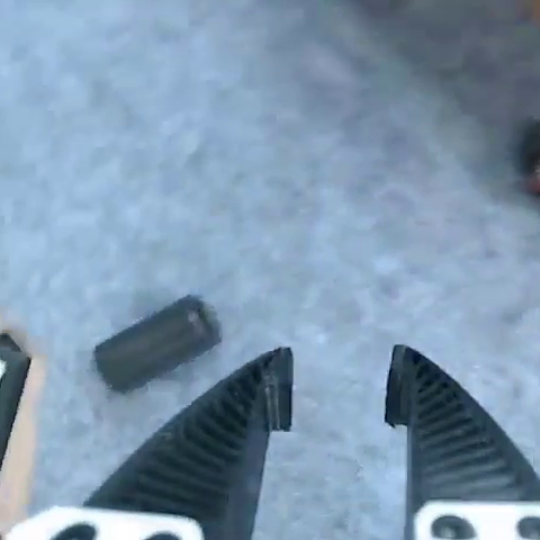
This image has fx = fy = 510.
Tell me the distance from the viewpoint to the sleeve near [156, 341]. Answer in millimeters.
149 millimeters.
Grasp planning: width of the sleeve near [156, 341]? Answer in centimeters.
1.7 centimeters.
